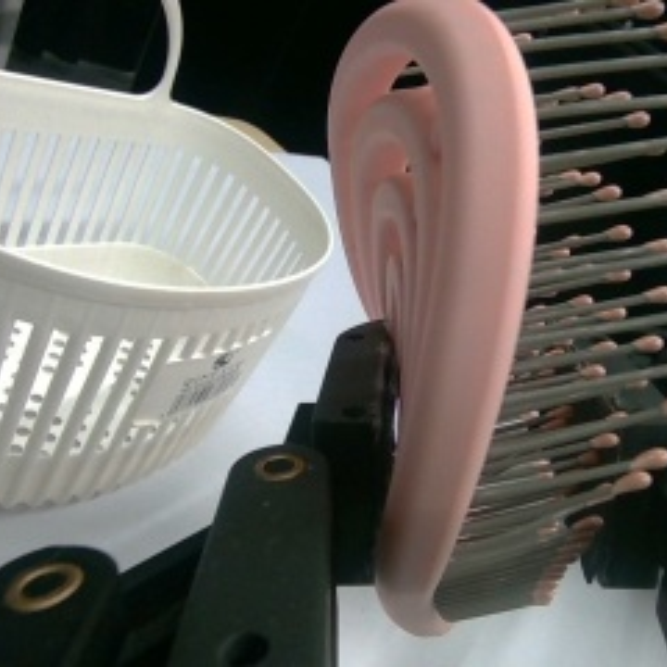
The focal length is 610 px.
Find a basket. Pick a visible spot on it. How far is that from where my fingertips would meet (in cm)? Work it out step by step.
Where the fingertips would meet: pixel (468, 373), depth ~ 11.4 cm
Basket: pixel (79, 243), depth ~ 26.2 cm
Ahead = object depth - fingertip depth = 26.2 - 11.4 = 14.8 cm
Right of the fingertips ~ -15.7 cm
Down from the fingertips ~ -4.7 cm
Straight-line distance = sqrt(ahead**2 + right**2 + down**2) = sqrt(14.8**2 + (-15.7)**2 + (-4.7)**2) = 22.1 cm
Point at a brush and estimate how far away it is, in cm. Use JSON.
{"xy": [484, 123], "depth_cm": 5.5}
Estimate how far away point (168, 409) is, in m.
0.194
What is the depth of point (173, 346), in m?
0.172
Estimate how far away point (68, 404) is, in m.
0.171
